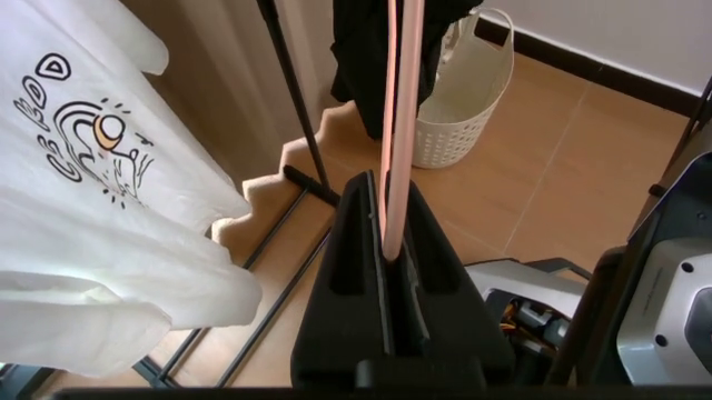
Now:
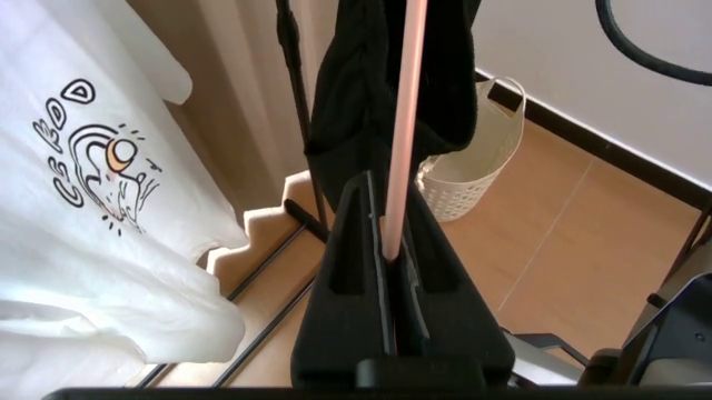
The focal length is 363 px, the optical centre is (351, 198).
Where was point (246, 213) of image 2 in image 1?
[244, 183]
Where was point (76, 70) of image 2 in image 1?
[46, 44]
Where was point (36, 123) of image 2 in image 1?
[16, 102]
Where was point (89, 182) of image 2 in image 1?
[83, 160]
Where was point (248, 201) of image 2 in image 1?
[244, 170]
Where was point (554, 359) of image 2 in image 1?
[564, 280]
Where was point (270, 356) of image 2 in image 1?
[291, 318]
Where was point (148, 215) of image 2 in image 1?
[148, 190]
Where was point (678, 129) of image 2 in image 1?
[672, 38]
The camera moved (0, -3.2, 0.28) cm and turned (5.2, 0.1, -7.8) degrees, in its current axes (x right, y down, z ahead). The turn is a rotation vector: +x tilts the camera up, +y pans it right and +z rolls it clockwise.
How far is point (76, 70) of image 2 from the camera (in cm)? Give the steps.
In image 1: (46, 44)
Lens distortion: small
Corrected for the turn = (46, 44) rotated by (-5.2, -0.1, 7.8) degrees = (77, 43)
Shift in y = 43 - 70 = -27 px
Pixels from centre = 43 - 198 = -155 px
Depth = (focal length * move down - pixels from centre * move ahead) / shift = (363 * (-3.2) - (-155) * 0.28) / (-27) = (-1161.6 - (-43.4)) / (-27) = -1118.2 / (-27) = 41.4 cm
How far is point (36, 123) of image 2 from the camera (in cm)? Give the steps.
In image 1: (16, 102)
Lens distortion: small
Corrected for the turn = (16, 102) rotated by (-5.2, -0.1, 7.8) degrees = (37, 93)
Shift in y = 93 - 123 = -30 px
Pixels from centre = 93 - 198 = -105 px
Depth = (focal length * move down - pixels from centre * move ahead) / shift = (363 * (-3.2) - (-105) * 0.28) / (-30) = (-1161.6 - (-29.4)) / (-30) = -1132.2 / (-30) = 37.7 cm
